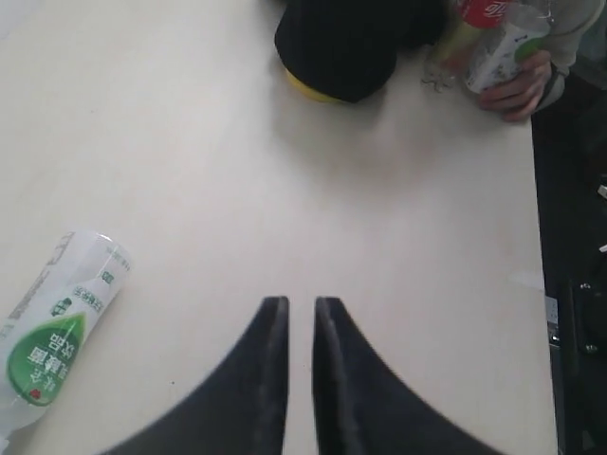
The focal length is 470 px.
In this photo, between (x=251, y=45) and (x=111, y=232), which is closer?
(x=111, y=232)

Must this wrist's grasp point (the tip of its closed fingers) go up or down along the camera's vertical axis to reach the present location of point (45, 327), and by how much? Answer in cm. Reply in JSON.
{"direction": "down", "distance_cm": 5.6}

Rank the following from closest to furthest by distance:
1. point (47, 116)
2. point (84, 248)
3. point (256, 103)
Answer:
point (84, 248), point (47, 116), point (256, 103)

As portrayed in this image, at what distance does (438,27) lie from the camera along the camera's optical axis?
2.254 ft

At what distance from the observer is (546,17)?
0.605m

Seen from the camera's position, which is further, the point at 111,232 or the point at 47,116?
the point at 47,116

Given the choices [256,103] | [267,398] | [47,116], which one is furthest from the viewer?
[256,103]

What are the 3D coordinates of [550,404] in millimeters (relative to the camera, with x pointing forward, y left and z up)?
(455, -240, -191)

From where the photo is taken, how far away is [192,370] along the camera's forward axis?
1.326 feet

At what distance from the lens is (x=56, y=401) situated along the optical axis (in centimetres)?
37.2

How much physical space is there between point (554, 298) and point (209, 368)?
39.7 centimetres

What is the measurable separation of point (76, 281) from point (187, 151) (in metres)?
0.213

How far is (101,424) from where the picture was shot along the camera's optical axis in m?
0.370

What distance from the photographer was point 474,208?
0.575 m

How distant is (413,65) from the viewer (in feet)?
2.333

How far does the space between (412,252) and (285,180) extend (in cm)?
16.5

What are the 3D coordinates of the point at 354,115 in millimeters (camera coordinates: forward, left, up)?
(625, -70, 122)

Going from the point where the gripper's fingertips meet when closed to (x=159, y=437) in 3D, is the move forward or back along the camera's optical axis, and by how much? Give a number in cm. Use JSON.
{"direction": "back", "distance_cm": 5.8}

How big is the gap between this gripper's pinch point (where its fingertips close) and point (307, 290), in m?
0.352

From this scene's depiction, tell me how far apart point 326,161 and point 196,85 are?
0.193 meters

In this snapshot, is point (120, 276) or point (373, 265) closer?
point (120, 276)

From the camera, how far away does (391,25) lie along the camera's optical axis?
536 mm

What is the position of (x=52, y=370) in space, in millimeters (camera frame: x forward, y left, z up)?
(337, 178, -117)

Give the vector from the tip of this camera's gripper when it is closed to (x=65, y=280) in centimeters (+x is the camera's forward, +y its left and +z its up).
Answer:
(24.4, 18.4, -2.5)

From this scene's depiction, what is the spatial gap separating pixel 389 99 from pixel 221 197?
0.294m

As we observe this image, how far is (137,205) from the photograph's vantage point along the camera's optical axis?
1.585 ft

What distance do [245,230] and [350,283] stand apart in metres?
0.123
